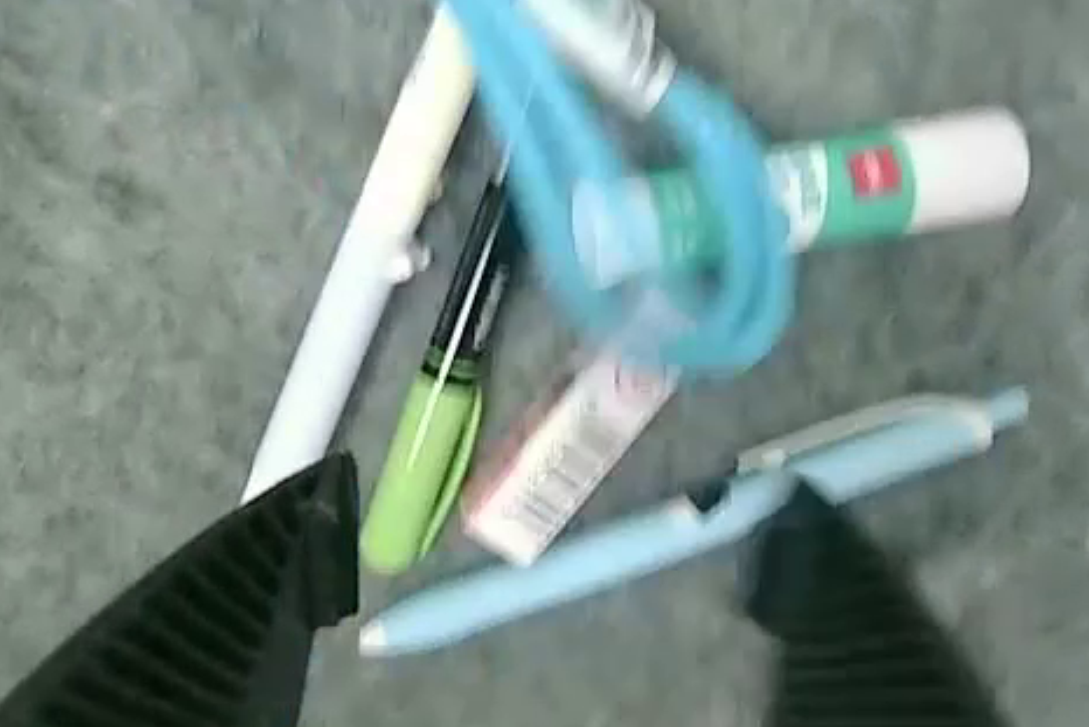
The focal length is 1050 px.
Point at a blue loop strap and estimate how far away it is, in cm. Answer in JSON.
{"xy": [755, 251], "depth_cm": 19.1}
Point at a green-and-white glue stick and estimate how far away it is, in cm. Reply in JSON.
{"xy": [856, 188], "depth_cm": 19.3}
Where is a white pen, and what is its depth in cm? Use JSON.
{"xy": [391, 213], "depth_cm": 19.3}
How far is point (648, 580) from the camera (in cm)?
22.2
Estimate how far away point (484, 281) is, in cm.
19.9
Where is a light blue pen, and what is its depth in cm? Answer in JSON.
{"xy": [739, 494], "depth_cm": 21.4}
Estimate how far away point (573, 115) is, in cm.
17.9
